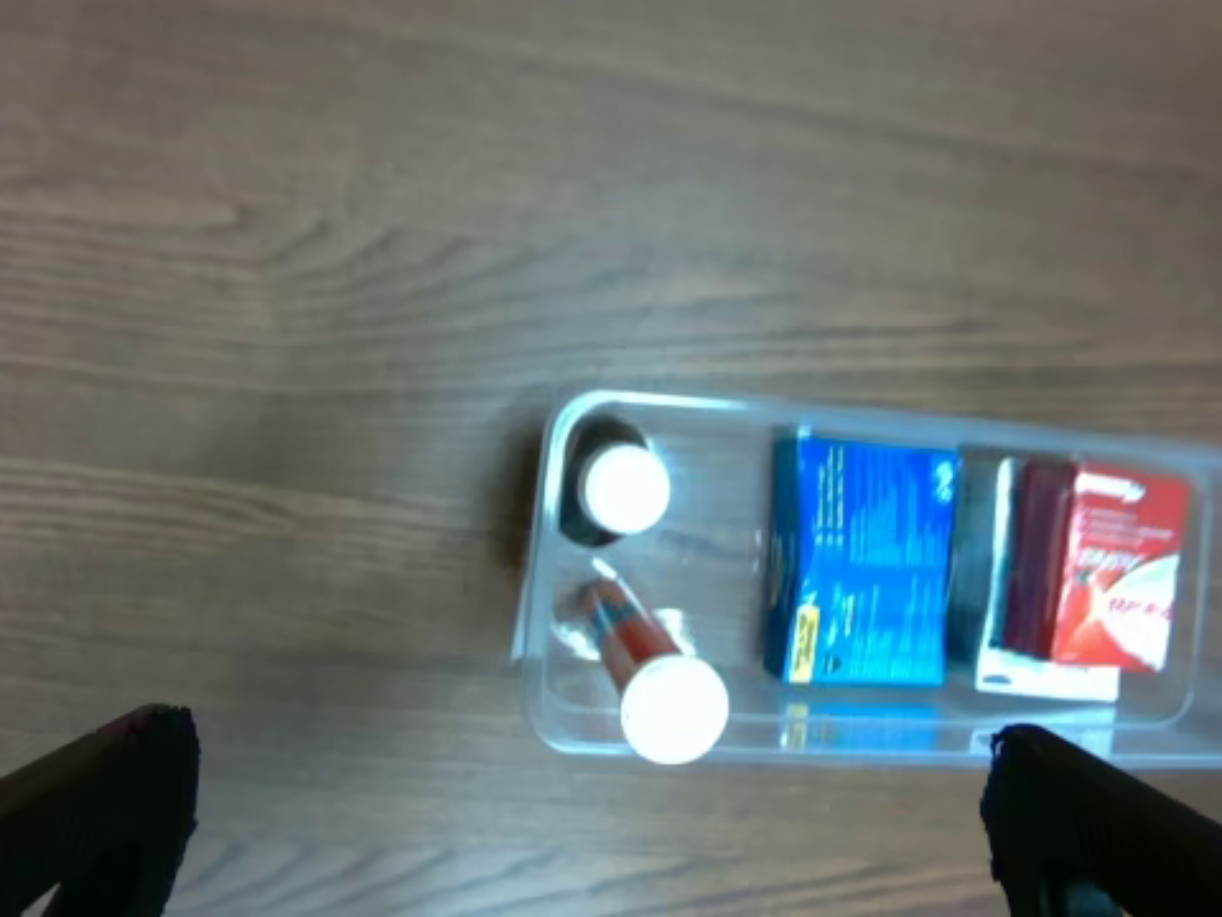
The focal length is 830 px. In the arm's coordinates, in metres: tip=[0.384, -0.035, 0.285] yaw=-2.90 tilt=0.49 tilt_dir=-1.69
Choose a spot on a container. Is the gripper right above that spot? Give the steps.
Container: pixel (1192, 717)
Going straight down, the gripper lands at: (468, 533)
Error right in the picture ~ 0.329 m
Error up in the picture ~ -0.080 m
Picture right, in the arm's axes = (cos(yaw), sin(yaw)) = (cos(-2.90), sin(-2.90)) = (-0.971, -0.239)
Picture up, in the arm's axes = (-sin(yaw), cos(yaw)) = (0.239, -0.971)
Move = error right * picture right + error up * picture up = 0.329 * (-0.971, -0.239) + (-0.080) * (0.239, -0.971) = (-0.339, -0.001) m
Goal = tip + move = (0.384, -0.035) + (-0.339, -0.001) = (0.045, -0.036) m
Distance to move = sqrt((-0.339)**2 + (-0.001)**2) = 0.339 m
Lined up (within 0.02 m)? 0.339 >= 0.02, so no
